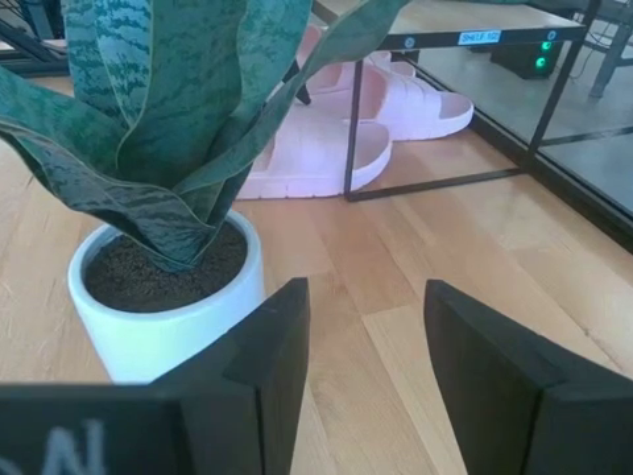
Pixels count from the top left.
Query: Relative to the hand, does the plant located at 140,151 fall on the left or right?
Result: left
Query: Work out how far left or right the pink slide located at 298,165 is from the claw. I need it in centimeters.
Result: left by 3.7
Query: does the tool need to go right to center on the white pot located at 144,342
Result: nope
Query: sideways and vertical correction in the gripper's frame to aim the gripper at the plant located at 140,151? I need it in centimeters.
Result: left by 7.8, then up by 3.1
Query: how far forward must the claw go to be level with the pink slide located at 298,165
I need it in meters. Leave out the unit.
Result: 0.298
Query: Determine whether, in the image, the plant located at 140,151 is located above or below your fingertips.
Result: above
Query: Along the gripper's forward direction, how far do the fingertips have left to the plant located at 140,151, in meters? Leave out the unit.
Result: 0.060
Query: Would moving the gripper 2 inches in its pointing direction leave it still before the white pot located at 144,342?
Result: yep
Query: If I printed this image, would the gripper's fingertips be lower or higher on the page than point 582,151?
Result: lower
